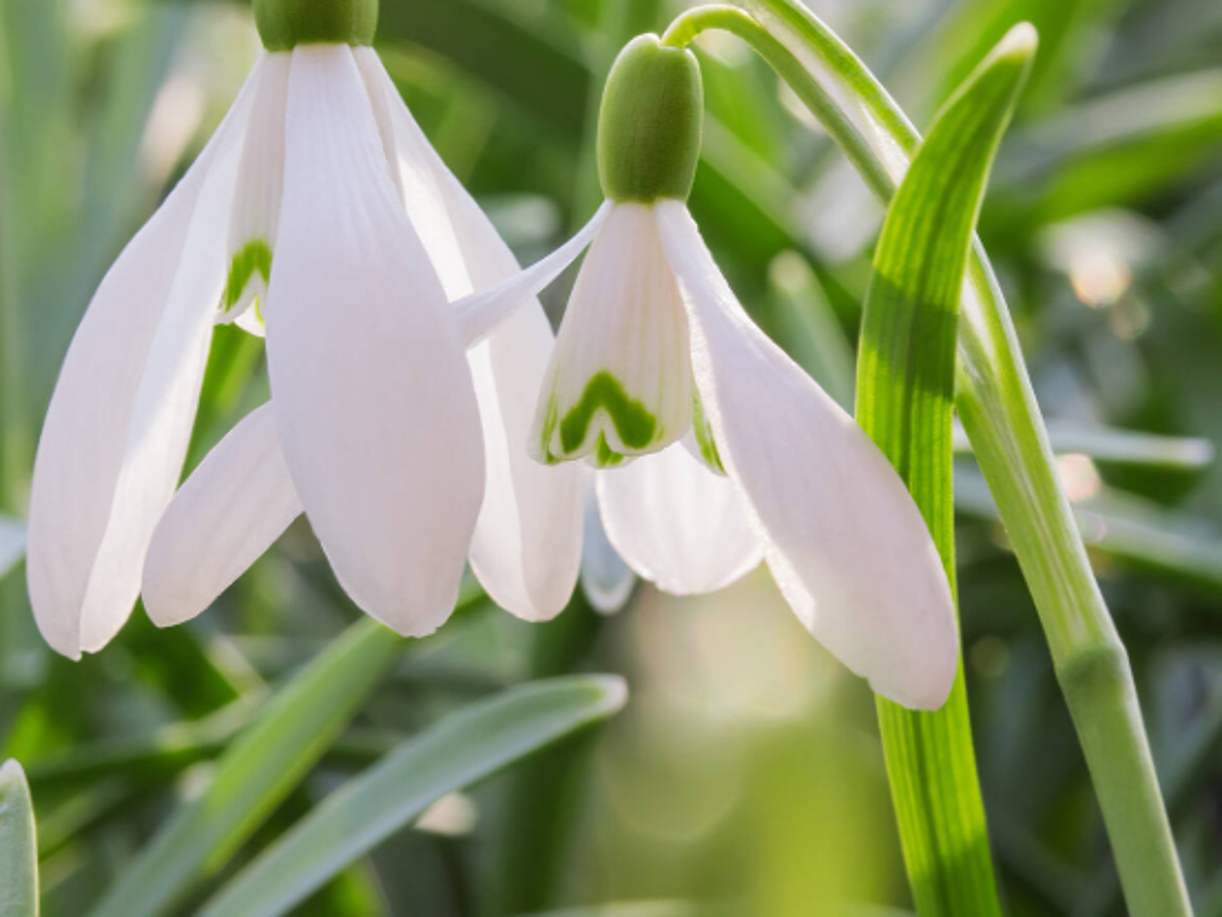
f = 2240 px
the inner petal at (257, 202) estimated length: 1 cm.
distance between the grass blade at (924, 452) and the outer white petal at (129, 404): 3 cm.
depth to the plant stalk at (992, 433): 9 cm.
